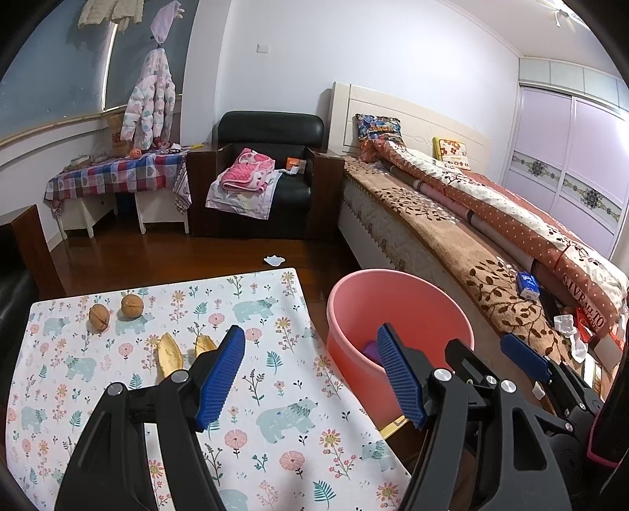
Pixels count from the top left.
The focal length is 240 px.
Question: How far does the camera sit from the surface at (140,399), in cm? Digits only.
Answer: 6.3

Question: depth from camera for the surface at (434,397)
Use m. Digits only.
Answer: 0.068

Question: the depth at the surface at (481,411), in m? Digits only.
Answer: 0.066

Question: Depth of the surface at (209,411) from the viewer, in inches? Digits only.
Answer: 2.7

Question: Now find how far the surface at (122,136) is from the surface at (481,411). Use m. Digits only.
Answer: 1.876

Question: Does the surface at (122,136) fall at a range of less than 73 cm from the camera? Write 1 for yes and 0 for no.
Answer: 0

